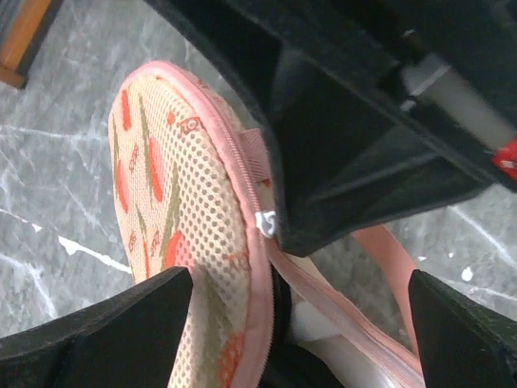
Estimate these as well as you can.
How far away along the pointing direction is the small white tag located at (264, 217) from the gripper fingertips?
17 millimetres
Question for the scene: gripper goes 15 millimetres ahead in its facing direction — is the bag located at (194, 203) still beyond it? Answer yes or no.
yes
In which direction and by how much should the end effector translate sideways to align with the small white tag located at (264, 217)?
left: 12 millimetres
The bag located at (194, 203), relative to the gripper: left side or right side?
left
